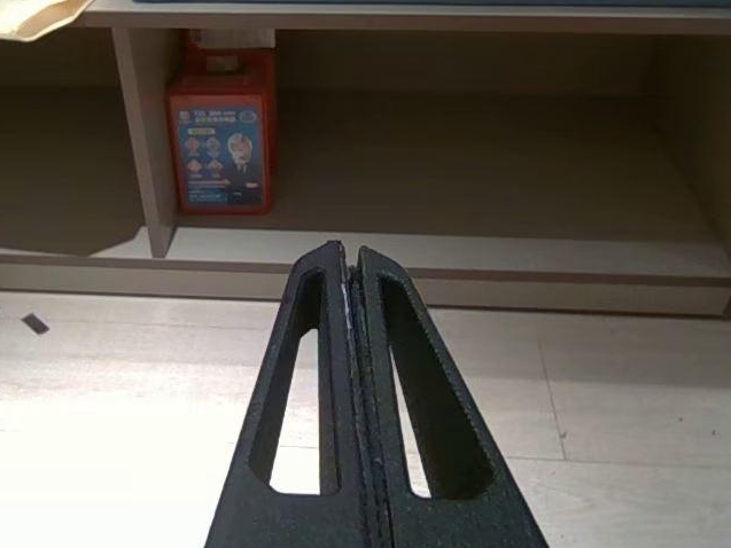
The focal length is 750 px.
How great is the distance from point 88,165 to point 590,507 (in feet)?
2.908

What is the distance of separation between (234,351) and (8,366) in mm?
307

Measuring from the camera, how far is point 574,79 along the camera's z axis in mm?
1393

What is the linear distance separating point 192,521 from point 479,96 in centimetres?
91.5

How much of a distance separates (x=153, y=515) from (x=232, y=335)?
0.290m

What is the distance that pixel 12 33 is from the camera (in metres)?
0.748

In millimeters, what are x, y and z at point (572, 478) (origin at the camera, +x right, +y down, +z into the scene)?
(239, 239, 895)

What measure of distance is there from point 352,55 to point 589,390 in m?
0.720

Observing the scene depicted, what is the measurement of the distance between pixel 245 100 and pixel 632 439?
65.6 cm

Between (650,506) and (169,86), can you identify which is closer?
(650,506)

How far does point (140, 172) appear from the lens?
0.941 meters

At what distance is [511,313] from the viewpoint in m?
1.093

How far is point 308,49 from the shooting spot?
4.403ft

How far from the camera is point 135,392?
94.2cm

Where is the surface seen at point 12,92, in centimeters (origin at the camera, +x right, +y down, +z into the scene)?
(-65.6, -33.9, 133.2)

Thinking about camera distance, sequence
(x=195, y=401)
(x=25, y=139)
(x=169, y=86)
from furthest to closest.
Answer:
(x=25, y=139) > (x=169, y=86) > (x=195, y=401)

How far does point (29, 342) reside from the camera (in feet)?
3.260

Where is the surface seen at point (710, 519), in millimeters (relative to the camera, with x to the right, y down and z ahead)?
(381, 275, 864)

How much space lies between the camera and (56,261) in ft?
3.370

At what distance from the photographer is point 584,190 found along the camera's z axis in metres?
1.191

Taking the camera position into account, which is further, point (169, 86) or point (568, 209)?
point (568, 209)

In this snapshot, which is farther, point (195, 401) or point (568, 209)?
point (568, 209)

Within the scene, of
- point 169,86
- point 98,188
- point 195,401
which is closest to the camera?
point 195,401
